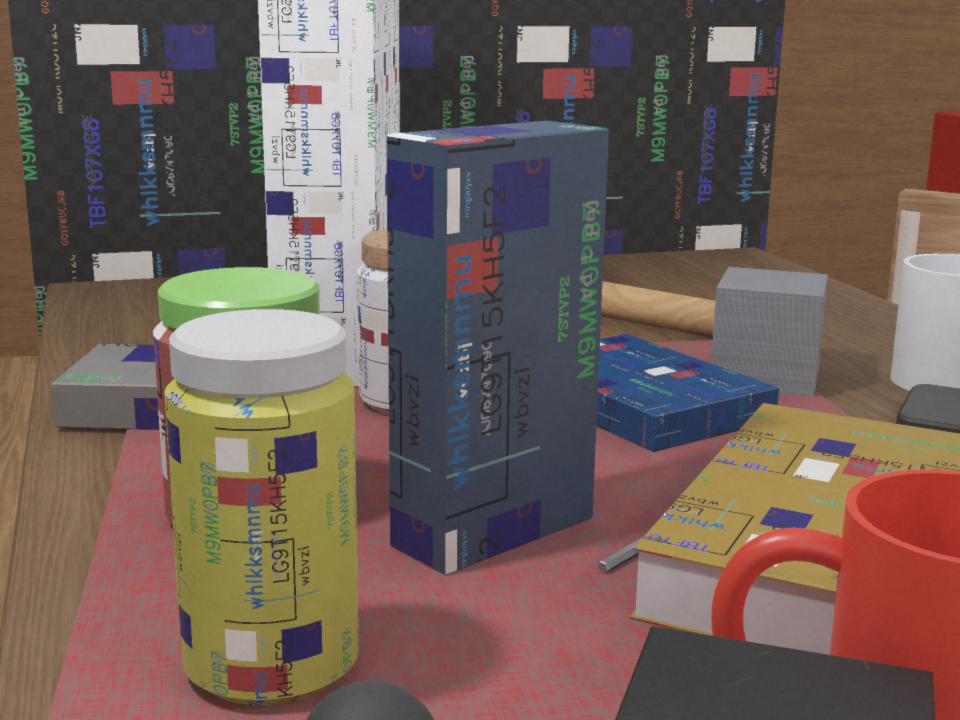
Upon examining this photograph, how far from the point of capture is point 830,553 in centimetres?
37.0

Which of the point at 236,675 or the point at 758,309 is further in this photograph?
the point at 758,309

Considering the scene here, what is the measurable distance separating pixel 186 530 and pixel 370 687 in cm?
9.1

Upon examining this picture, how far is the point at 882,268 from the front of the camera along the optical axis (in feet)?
14.328

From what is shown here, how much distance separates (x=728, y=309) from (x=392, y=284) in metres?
0.308

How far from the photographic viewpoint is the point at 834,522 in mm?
502

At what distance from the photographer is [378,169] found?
0.744 meters

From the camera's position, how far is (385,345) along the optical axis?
2.273 feet

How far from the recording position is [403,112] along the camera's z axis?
1067 mm

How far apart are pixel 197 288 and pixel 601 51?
660 millimetres

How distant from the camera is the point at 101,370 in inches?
27.55

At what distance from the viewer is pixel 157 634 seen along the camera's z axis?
46.9cm

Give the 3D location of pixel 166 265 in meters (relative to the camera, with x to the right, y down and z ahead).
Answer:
(-0.263, -0.079, 1.045)

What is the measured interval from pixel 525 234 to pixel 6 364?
362.1 cm

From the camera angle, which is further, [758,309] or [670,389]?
[758,309]

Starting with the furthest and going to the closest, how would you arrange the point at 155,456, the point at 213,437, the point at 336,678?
1. the point at 155,456
2. the point at 336,678
3. the point at 213,437

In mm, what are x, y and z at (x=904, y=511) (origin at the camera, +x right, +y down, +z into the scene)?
(135, 48, 395)

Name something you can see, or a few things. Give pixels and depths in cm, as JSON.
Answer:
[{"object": "box", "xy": [493, 335], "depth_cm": 50.6}, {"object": "mug", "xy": [876, 576], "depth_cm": 34.9}]
